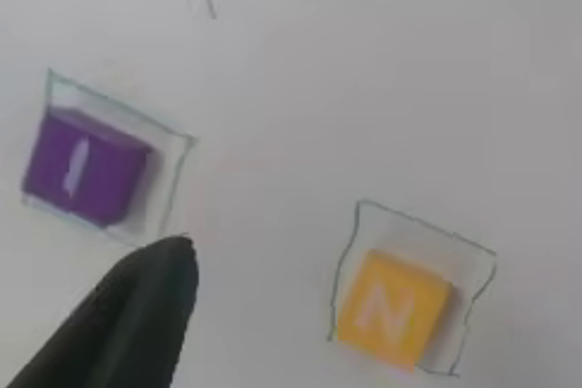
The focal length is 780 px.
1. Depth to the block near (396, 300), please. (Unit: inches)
approx. 9.8 inches
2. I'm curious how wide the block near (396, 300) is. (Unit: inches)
approx. 1.2 inches
